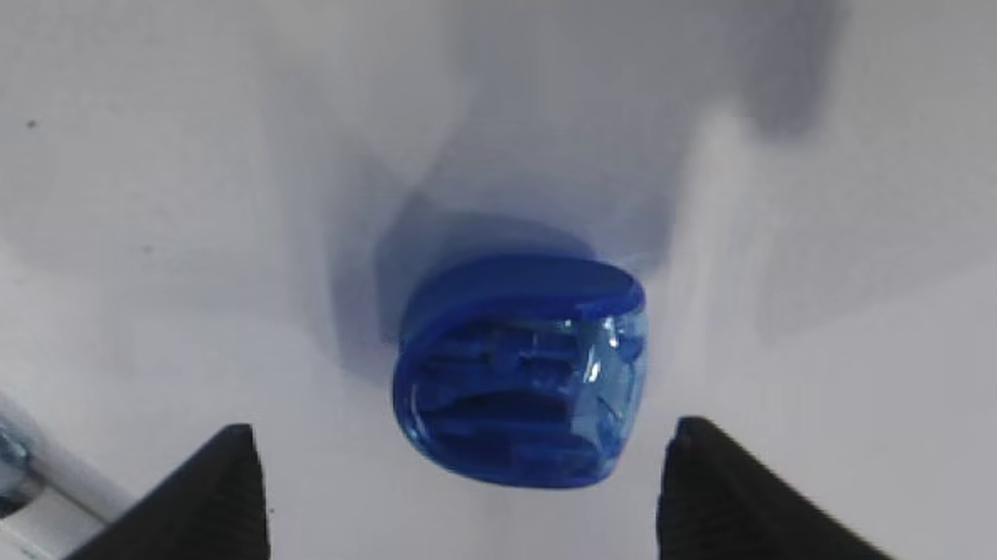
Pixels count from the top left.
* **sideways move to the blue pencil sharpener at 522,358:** right by 0.010 m
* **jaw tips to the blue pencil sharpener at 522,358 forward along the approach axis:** 0.009 m
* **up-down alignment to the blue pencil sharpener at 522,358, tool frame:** up by 0.009 m
